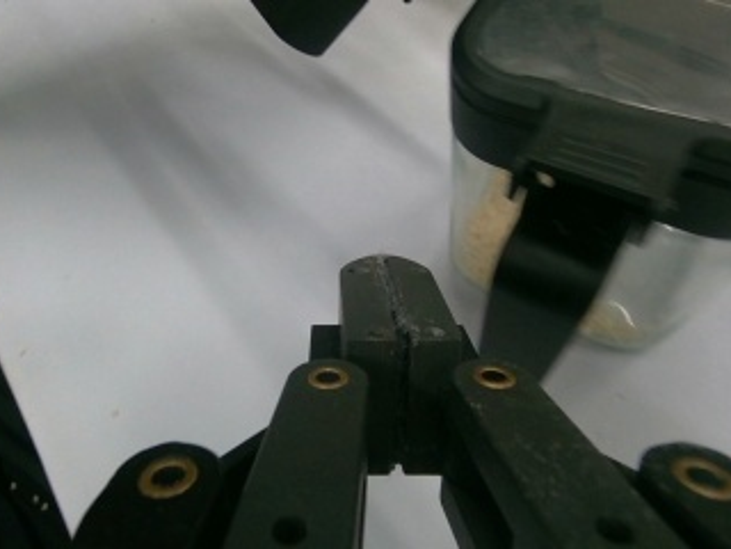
Along the camera's viewing axis, the spot at pixel x=261, y=325 is 0.18 metres out.
The actual distance between the spot at pixel x=629, y=46 and the spot at pixel x=26, y=227 is close to 0.24 metres.
Seen from the camera, of the spot at pixel x=469, y=360 and the spot at pixel x=444, y=35 the further one is the spot at pixel x=444, y=35.
distance from the spot at pixel x=512, y=106 to the spot at pixel x=261, y=325 is roughly 0.11 metres
